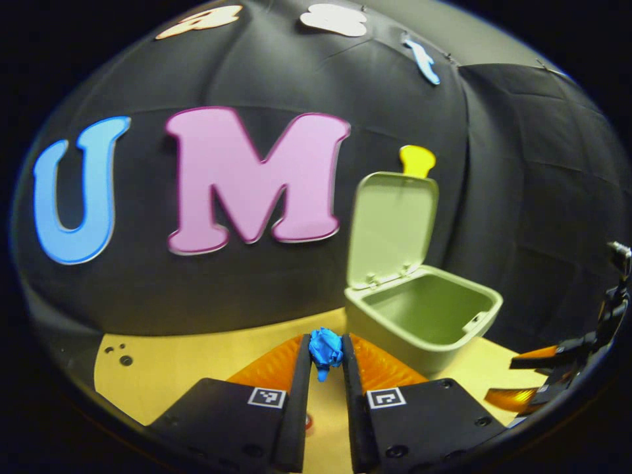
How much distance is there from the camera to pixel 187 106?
265 mm

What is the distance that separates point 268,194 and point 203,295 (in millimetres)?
297

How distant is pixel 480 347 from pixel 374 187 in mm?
638

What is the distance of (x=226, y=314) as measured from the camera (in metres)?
0.472

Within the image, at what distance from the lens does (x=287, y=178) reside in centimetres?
39.8

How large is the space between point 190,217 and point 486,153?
0.915m

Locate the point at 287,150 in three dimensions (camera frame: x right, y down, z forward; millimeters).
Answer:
(-57, -191, 377)

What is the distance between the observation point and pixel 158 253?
33.7cm

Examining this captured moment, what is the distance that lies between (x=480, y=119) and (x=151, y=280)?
115.8 centimetres

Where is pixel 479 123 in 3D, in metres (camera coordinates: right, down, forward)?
(0.607, -0.499, 0.498)

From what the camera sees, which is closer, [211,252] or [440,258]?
[211,252]

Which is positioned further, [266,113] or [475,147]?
[475,147]

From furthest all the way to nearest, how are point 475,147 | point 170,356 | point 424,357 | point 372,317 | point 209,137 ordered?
point 475,147
point 170,356
point 209,137
point 372,317
point 424,357

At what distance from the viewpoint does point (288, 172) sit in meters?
0.395

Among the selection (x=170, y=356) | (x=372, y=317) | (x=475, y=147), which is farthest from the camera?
(x=475, y=147)

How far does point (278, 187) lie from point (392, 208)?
8.70 inches

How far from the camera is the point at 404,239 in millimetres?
327

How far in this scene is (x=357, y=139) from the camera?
42.6cm

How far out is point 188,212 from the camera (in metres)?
0.340

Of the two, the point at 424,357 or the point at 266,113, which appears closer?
the point at 424,357

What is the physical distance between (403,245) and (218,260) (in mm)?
360

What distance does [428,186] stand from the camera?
317 mm

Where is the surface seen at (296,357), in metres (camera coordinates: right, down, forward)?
(-0.012, 0.079, 0.104)
